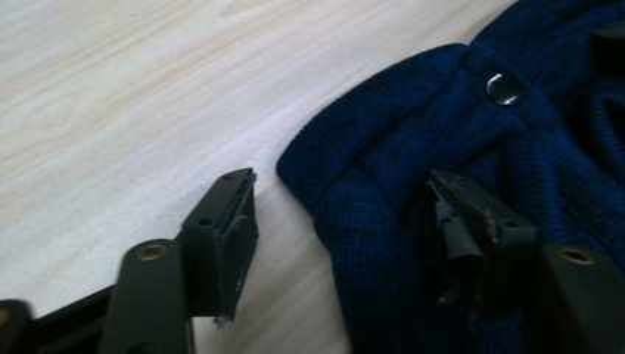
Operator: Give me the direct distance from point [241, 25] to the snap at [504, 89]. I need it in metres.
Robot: 0.105 m
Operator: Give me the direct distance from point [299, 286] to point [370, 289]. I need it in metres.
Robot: 0.034 m
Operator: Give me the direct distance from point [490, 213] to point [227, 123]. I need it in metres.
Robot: 0.093 m
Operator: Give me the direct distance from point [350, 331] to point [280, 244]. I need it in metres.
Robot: 0.035 m
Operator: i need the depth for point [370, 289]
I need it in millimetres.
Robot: 80 mm
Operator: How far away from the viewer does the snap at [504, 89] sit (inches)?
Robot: 3.9 in
